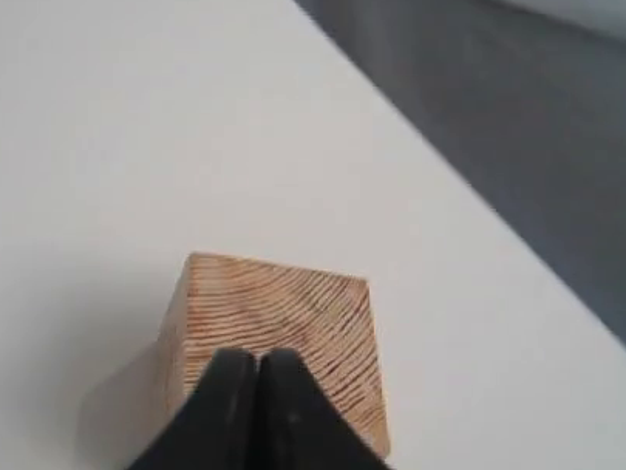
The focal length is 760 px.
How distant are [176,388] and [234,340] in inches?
1.09

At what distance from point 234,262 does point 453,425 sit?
160mm

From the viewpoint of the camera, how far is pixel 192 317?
288 millimetres

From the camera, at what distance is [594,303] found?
3.325 ft

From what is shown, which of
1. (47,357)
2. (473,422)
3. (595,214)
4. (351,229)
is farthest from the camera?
(595,214)

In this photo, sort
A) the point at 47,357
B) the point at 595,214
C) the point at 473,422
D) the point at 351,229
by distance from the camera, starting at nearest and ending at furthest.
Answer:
the point at 47,357 < the point at 473,422 < the point at 351,229 < the point at 595,214

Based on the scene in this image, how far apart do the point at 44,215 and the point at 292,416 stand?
1.063ft

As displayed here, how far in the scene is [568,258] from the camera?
101.9cm

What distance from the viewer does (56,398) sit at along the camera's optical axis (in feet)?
1.087

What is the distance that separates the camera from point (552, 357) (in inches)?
17.79

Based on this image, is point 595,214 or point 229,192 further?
point 595,214

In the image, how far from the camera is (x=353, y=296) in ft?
1.057

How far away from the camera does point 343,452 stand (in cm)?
8.5

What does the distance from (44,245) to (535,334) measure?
28.2cm

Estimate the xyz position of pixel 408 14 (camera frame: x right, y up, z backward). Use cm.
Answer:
(13.3, 30.8, -108.0)

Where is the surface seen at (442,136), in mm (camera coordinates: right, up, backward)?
(183, 139, -1101)

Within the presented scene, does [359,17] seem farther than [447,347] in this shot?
Yes

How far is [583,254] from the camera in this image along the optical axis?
3.287ft

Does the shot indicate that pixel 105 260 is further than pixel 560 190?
No

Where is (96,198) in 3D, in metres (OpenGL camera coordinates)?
(-0.117, 0.020, -0.404)

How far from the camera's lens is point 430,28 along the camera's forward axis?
3.488 feet

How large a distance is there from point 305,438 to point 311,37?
1.650 ft

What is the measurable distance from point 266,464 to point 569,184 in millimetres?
952
